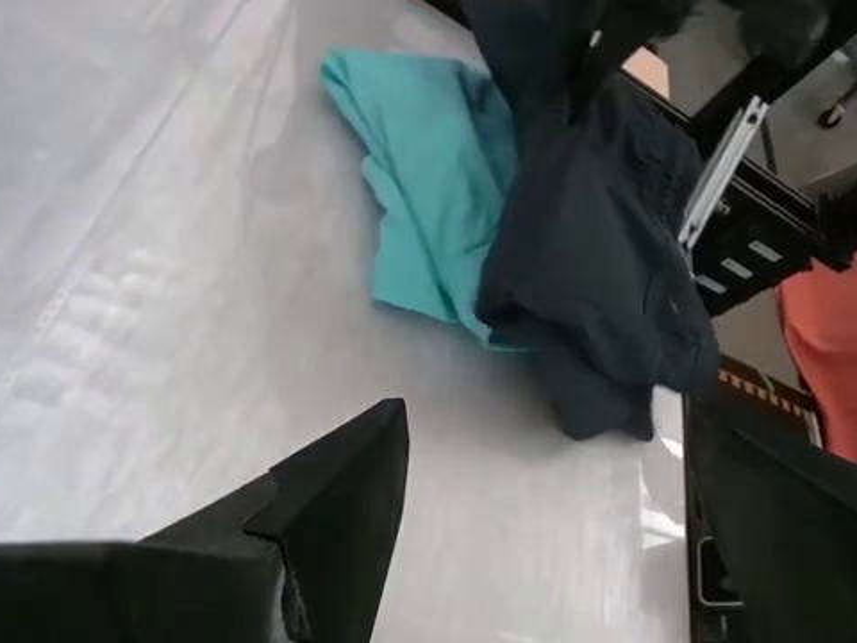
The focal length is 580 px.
Prompt: Which vertical adjustment, up or down in the camera picture, aims the jaws straight at the teal garment at (424, 108)?
Response: Up in the wrist-cam view.

Prompt: Relative to the TCP, is the black garment at (586, 295) off to the right?
Response: Yes

Prompt: Before grasping the teal garment at (424, 108), does the gripper need to go left?
Response: Yes

Prompt: From the fingertips, how far forward (along the gripper axis) is the black garment at (586, 295) (millimeters)? A rough figure will do.
Response: About 231 millimetres along the axis.

Prompt: Measured only along the gripper's pointing direction, how far away from the fingertips is the teal garment at (424, 108) (millimeters)? A rough figure will do.
Response: 336 millimetres forward.

